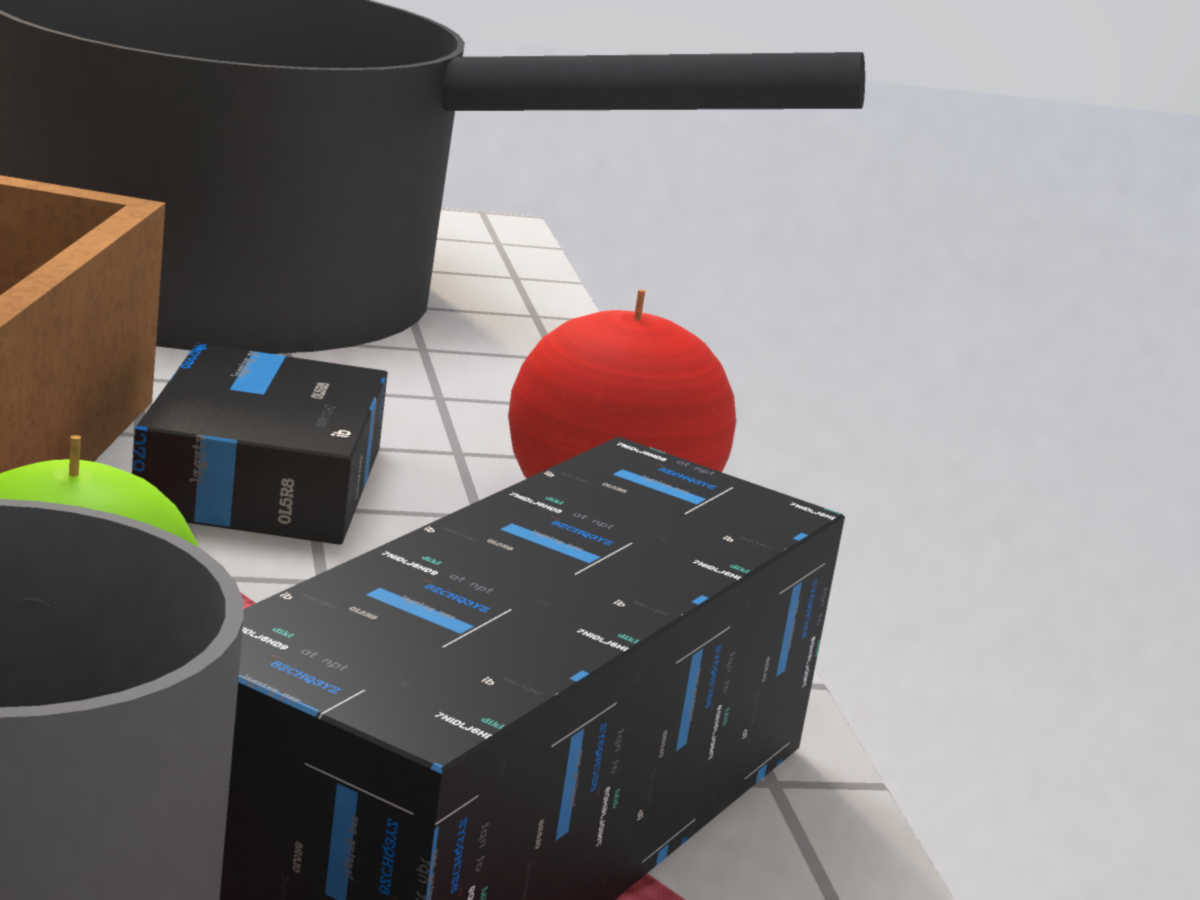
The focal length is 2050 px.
Figure out whether the pot located at (310, 151) or pixel (317, 483) is nearer the camera. -> pixel (317, 483)
distance camera pixel (163, 377)
Round it. -> 77 centimeters
Is the mug located at (129, 752) further away from the camera than the box located at (263, 442)? -> nope
how far away is pixel (895, 244) from the camera in this shot
Round it. -> 372 centimeters
how far away is pixel (204, 25) from the camera in this shot
Round it. -> 95 centimeters
Is pixel (677, 493) or pixel (1058, 725) the nearer one? -> pixel (677, 493)
